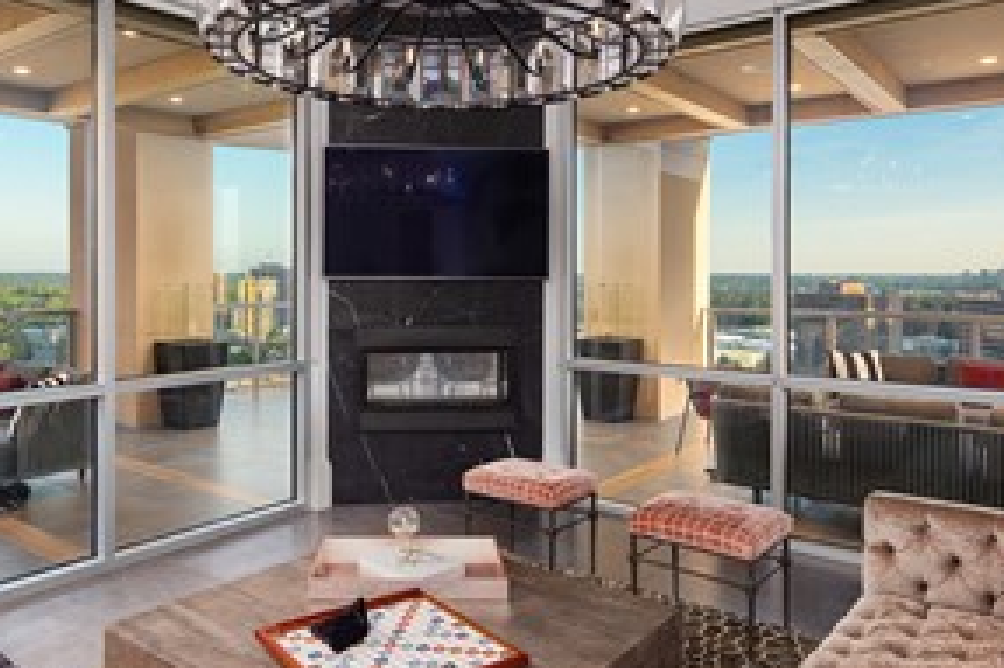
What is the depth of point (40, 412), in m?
4.352
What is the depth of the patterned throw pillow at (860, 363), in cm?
464.1
